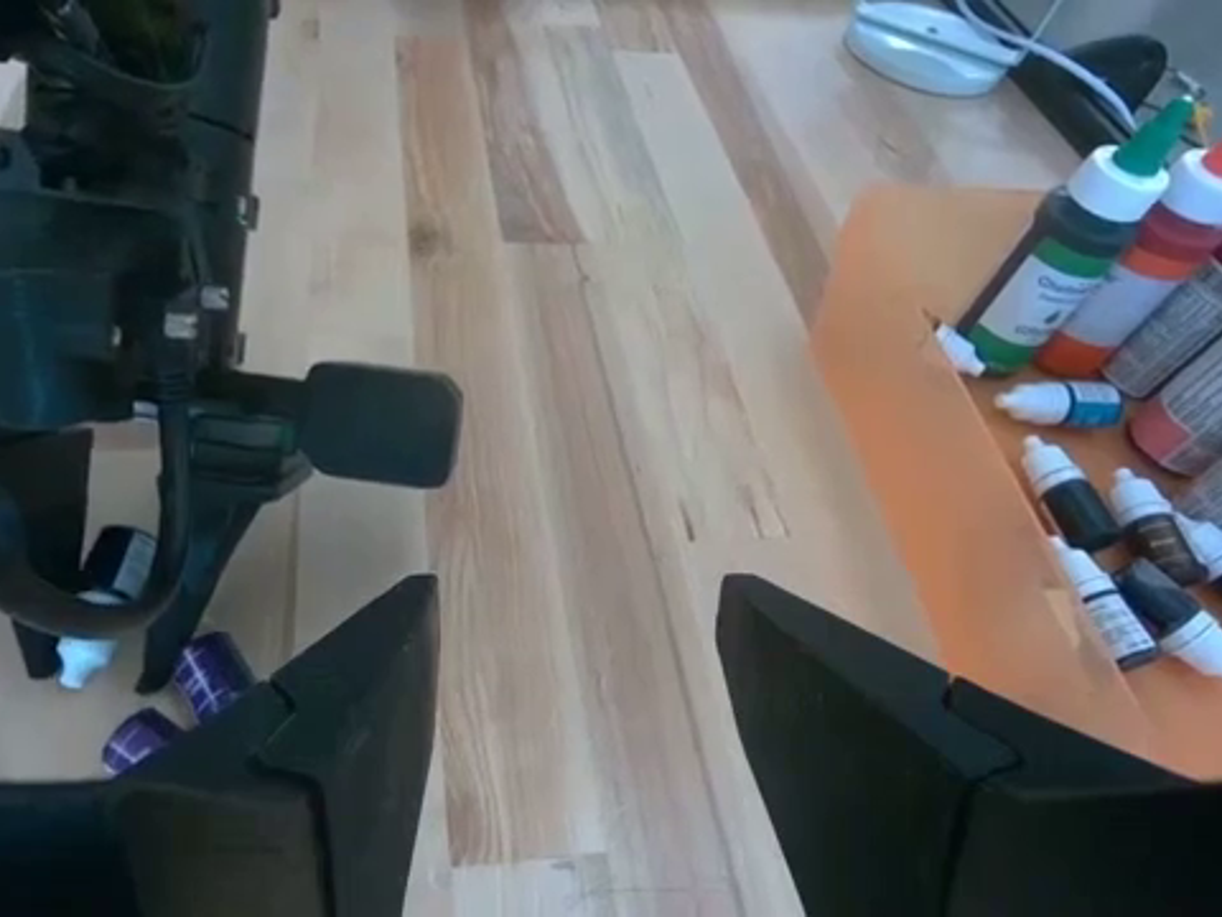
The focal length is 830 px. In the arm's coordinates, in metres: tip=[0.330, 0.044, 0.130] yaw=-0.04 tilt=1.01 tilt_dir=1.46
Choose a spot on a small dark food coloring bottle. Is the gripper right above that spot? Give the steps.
Small dark food coloring bottle: at (1078, 510)
Going straight down, the gripper lands at: (474, 857)
Gap right in the image: about 0.216 m
Gap up in the image: about 0.118 m
Image right, in the arm's axes = (cos(yaw), sin(yaw)) = (cos(-0.04), sin(-0.04)) = (0.999, -0.040)
Image up, in the arm's axes = (-sin(yaw), cos(yaw)) = (0.040, 0.999)
Move = gap right * image right + gap up * image up = 0.216 * (0.999, -0.040) + 0.118 * (0.040, 0.999) = (0.221, 0.109) m
New position = tip + move = (0.330, 0.044) + (0.221, 0.109) = (0.551, 0.153) m
Length of the move = sqrt(0.221^2 + 0.109^2) = 0.246 m
Lined up (within 0.02 m)? 0.246 >= 0.02, so no
